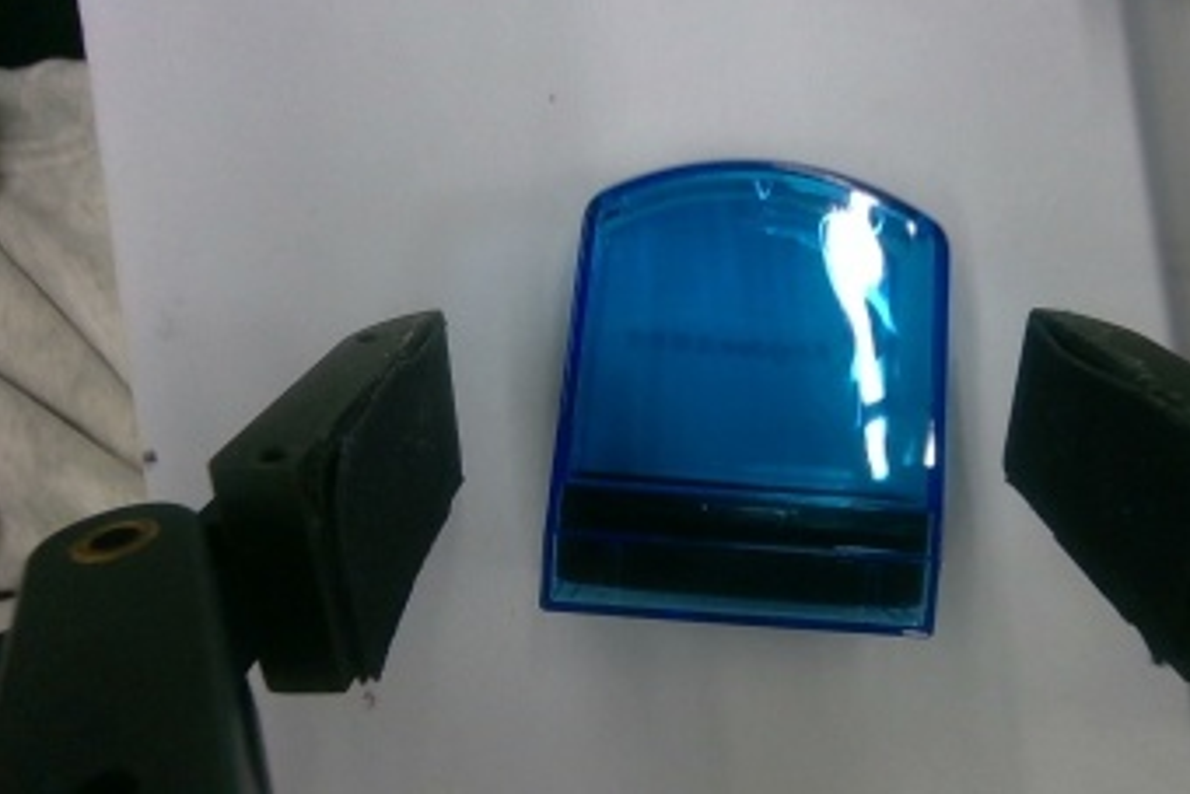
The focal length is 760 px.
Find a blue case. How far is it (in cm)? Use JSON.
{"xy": [754, 442], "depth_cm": 9.8}
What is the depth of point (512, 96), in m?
0.115
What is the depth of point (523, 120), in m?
0.115
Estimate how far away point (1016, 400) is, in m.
0.094
